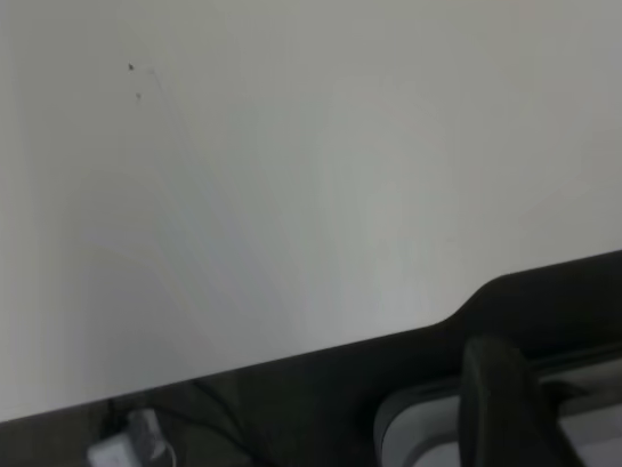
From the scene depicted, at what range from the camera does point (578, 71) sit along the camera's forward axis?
0.521 m

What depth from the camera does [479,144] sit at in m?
0.520

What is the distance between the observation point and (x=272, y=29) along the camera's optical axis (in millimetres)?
511

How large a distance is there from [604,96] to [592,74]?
0.060ft

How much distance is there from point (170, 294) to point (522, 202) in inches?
10.61

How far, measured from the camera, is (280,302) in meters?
0.519

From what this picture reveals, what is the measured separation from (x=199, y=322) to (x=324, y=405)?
803 mm

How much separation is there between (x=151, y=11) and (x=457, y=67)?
22.7 cm

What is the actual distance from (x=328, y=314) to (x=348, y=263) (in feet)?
0.136

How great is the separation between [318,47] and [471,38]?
0.370 feet

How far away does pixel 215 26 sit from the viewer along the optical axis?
1.673ft

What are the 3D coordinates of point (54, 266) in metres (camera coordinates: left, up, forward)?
(0.187, -0.024, 0.513)

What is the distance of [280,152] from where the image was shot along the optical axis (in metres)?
0.515

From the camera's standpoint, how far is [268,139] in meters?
0.514

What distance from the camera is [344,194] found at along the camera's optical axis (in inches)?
20.39

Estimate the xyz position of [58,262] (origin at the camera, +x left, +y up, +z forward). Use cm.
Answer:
(18.4, -2.1, 51.3)

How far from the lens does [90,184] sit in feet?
1.678

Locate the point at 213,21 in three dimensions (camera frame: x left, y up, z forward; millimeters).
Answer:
(71, 155, 510)
